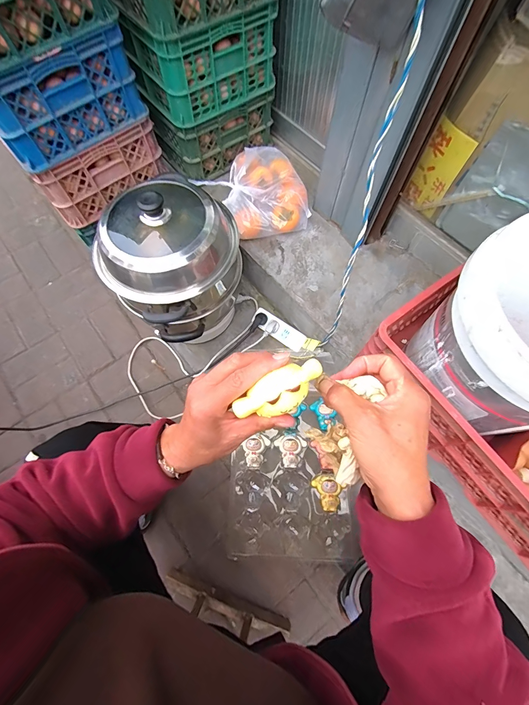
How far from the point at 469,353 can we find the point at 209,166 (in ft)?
2.892

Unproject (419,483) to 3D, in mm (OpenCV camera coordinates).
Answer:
(115, 98, 238)

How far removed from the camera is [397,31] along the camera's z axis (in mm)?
495

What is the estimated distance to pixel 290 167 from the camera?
0.911m

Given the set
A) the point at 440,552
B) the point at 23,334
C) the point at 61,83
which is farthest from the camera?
the point at 23,334

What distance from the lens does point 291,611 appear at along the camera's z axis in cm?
78.2

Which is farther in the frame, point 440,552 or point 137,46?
point 137,46

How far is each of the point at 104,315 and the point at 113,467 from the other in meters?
0.858

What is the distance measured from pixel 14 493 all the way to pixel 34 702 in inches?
7.88

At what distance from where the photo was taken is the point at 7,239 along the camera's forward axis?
1.144 meters

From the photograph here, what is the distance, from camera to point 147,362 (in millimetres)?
1001

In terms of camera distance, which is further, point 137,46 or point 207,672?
point 137,46

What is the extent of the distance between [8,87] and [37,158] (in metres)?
0.133

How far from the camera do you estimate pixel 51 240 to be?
1.137 m

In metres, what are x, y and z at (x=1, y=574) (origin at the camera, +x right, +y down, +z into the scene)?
(-0.169, 0.143, 0.205)

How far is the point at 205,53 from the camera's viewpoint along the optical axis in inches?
28.51

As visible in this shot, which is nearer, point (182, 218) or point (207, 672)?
point (207, 672)

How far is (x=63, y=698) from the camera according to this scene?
188 millimetres

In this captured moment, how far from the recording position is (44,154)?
27.25 inches

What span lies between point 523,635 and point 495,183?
74.8 cm

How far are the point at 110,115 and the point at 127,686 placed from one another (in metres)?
0.957

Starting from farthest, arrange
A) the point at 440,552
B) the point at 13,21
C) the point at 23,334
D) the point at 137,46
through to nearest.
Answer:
the point at 23,334, the point at 137,46, the point at 13,21, the point at 440,552

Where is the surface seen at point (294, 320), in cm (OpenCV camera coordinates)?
(8.6, -9.0, 90.8)
